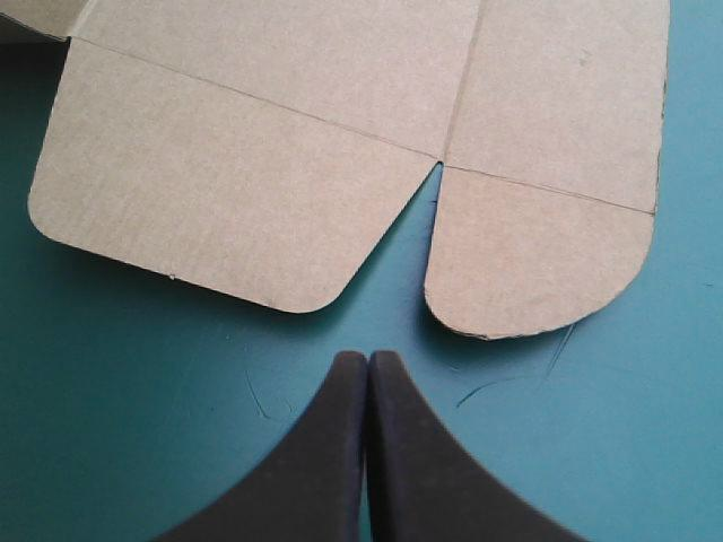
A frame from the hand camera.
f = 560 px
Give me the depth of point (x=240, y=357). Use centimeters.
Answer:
About 22.8 cm.
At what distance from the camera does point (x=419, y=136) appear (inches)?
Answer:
I'd say 10.4 in.
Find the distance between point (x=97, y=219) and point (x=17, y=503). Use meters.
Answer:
About 0.110 m, straight-line.
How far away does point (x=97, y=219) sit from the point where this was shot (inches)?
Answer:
It's about 9.3 in away.
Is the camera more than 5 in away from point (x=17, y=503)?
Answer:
yep
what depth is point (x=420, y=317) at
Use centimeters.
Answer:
23.5 cm from the camera.
